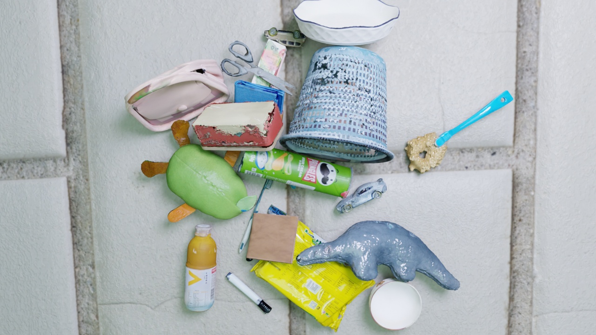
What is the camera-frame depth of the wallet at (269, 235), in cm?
91.4
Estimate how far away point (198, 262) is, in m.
0.92
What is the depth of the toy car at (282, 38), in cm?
91.2
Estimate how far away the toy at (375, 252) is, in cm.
90.5
